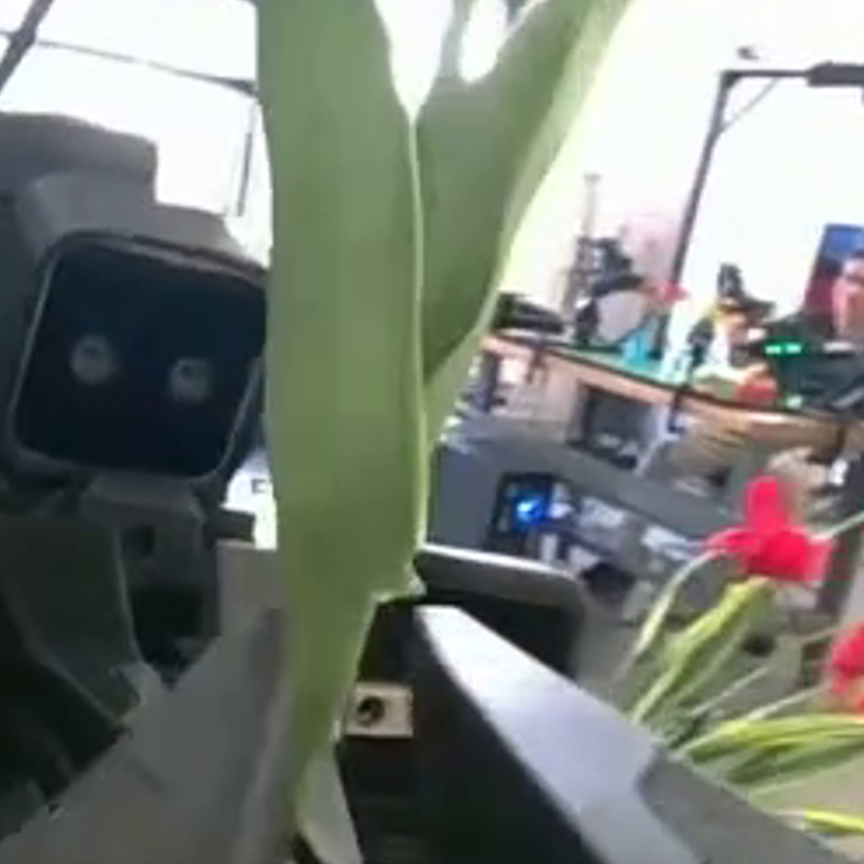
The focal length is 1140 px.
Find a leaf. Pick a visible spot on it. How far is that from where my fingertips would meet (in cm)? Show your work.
Where the fingertips would meet: at (375, 664), depth ≈ 10.9 cm
Leaf: at (348, 449), depth ≈ 10.4 cm
Ahead = object depth - fingertip depth = 10.4 - 10.9 = -0.5 cm
Right of the fingertips ≈ -0.3 cm
Down from the fingertips ≈ -2.0 cm
Distance = √(ahead² + right² + down²) = √((-0.5)² + (-0.3)² + (-2.0)²) = 2.1 cm
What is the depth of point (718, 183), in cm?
433.7
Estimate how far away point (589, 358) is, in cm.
339.5
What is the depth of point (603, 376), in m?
3.304
